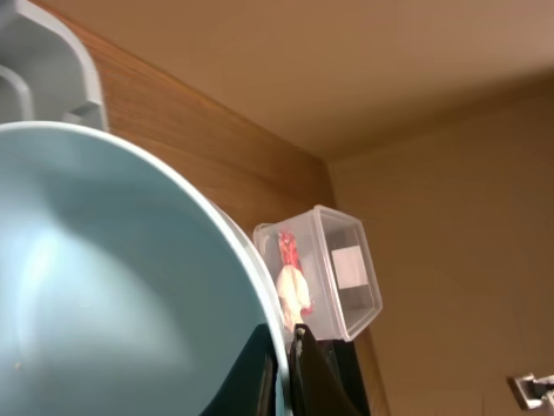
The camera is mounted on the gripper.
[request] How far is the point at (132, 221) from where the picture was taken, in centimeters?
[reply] Roughly 13.4 cm.
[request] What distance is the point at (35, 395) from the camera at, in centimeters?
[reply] Its depth is about 12.6 cm.
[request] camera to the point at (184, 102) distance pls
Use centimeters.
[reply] 48.0 cm, roughly.
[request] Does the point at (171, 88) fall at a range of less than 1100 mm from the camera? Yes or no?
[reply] yes
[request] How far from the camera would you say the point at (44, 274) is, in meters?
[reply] Approximately 0.132 m.
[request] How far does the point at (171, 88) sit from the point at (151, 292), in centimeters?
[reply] 37.6 cm or so.
